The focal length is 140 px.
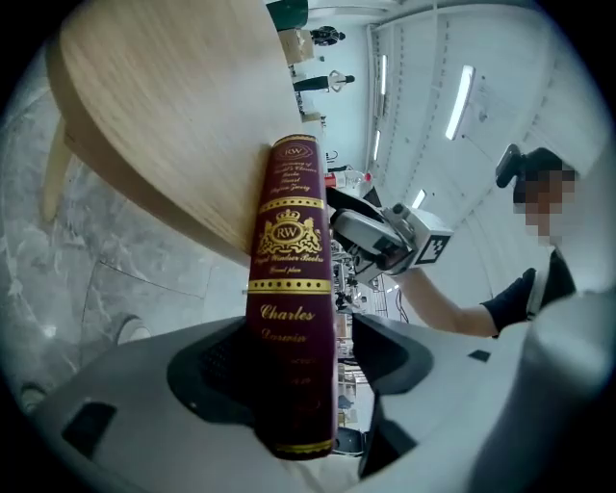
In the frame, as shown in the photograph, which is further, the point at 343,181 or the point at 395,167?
the point at 395,167

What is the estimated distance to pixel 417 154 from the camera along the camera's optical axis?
2.553 meters

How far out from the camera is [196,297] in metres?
0.466

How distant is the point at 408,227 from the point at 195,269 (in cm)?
66.2

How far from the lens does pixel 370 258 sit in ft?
0.663

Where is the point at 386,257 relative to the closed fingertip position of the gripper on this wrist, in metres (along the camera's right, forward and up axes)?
(0.100, 0.071, 0.040)

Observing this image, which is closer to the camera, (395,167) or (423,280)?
(423,280)

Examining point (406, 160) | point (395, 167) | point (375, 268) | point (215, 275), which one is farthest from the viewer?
point (395, 167)

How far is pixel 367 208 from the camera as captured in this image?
8.03 inches

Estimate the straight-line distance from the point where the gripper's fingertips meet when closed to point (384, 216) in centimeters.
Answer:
17.4

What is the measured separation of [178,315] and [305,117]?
5.757 m

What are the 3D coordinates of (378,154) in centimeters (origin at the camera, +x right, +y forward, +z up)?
(260.6, 437.4, 336.7)

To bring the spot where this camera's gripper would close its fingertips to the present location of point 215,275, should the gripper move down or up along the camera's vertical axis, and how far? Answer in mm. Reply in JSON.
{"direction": "down", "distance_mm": 74}

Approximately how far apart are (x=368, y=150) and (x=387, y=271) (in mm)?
6553

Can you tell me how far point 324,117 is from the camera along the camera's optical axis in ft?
12.882

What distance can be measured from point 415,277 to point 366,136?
20.517ft

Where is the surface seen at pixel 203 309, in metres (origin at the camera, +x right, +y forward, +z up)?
(-0.410, 0.484, -0.247)

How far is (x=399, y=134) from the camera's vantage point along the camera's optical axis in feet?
10.043

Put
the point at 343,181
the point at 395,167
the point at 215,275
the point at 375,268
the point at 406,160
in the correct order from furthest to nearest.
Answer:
the point at 395,167
the point at 406,160
the point at 215,275
the point at 343,181
the point at 375,268

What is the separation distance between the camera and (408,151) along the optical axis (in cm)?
293.6

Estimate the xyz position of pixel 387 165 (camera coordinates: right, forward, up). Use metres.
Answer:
(2.893, 4.370, 2.959)

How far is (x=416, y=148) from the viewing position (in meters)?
2.458

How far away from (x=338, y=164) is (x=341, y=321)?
5695 mm

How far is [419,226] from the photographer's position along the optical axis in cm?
16.4

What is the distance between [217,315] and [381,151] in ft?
19.783

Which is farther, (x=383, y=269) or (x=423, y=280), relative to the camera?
(x=423, y=280)
